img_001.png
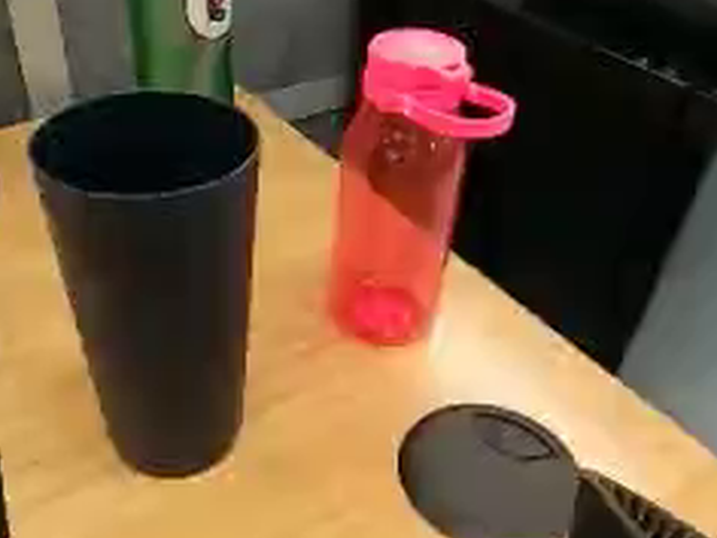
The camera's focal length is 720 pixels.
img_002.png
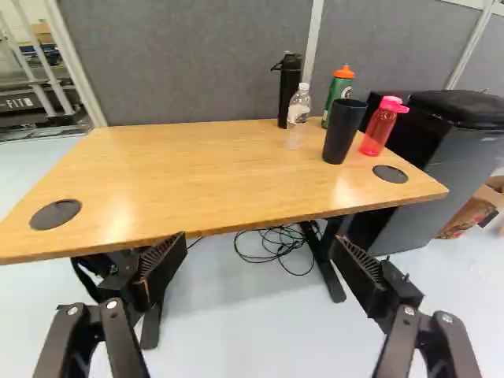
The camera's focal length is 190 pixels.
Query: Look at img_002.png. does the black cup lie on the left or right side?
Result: right
